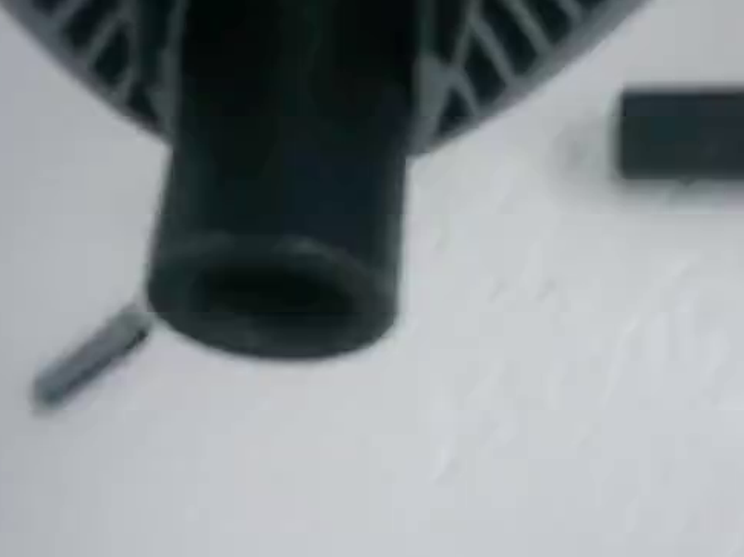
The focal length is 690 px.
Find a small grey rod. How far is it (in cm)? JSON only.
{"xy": [89, 358], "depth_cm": 25.4}
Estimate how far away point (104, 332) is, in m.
0.255
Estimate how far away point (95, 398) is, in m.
0.258
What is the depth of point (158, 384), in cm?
26.1
